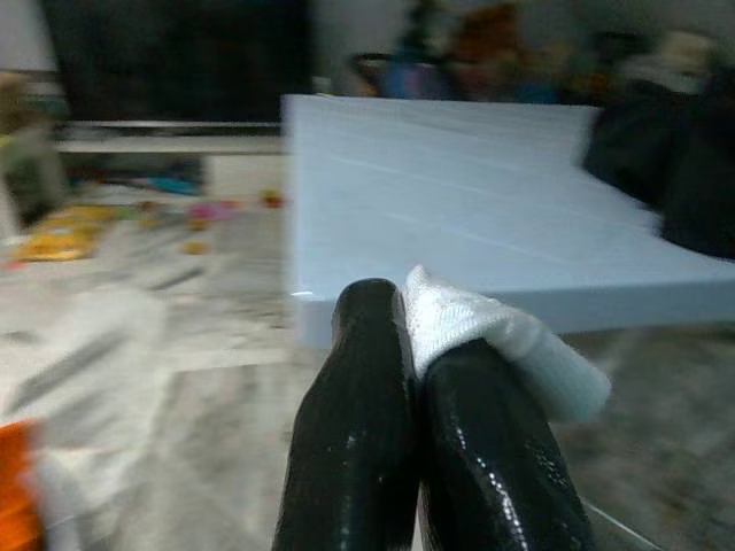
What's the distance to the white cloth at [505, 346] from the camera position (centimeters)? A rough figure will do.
7 cm from the camera.
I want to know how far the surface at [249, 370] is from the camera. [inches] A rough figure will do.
I'd say 48 in.
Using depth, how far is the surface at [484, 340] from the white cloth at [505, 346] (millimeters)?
Close to 3 mm.
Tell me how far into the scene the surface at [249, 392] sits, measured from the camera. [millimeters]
Approximately 1157 mm.
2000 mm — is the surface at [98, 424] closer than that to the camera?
yes
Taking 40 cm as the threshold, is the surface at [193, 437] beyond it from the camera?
yes
